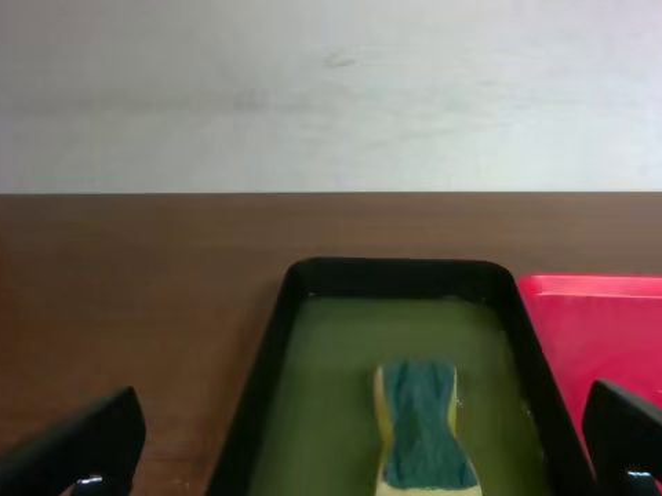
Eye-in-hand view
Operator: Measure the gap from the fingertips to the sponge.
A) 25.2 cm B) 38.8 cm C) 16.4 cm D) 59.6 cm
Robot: C) 16.4 cm
